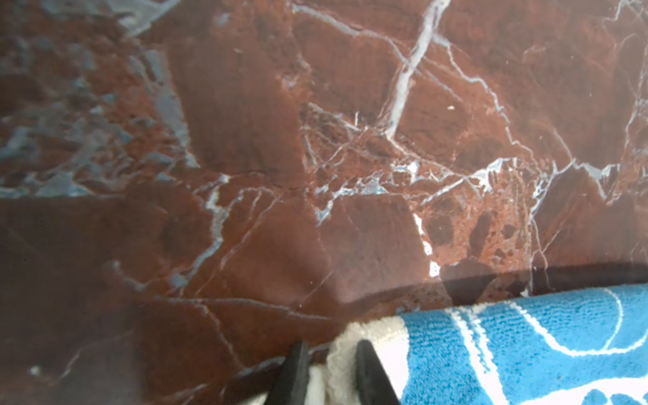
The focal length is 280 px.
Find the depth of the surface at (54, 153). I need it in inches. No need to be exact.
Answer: 3 inches
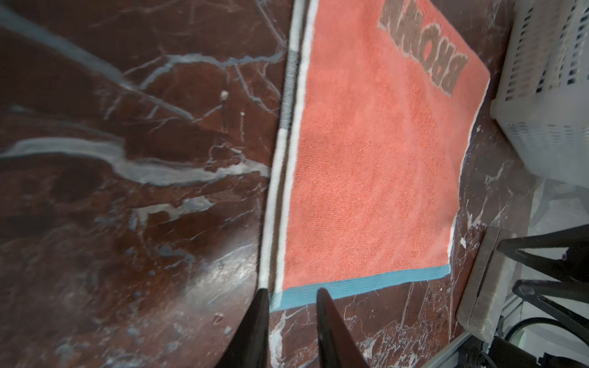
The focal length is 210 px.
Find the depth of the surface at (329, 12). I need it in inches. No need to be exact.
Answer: 5 inches
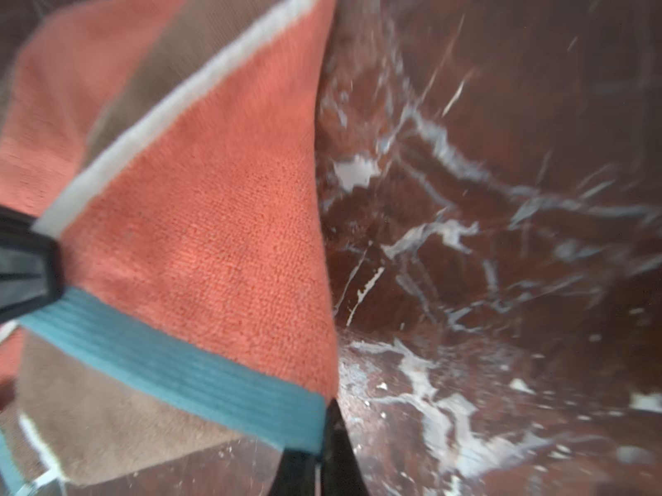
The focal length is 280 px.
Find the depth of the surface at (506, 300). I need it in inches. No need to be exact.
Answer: 5 inches
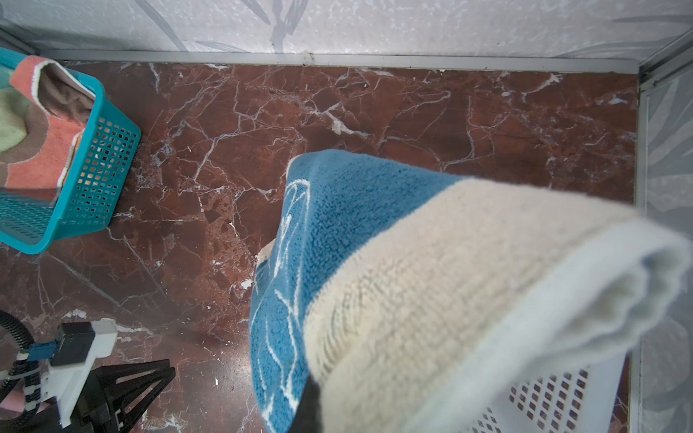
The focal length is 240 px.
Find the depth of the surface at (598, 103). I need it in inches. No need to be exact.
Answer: 14 inches
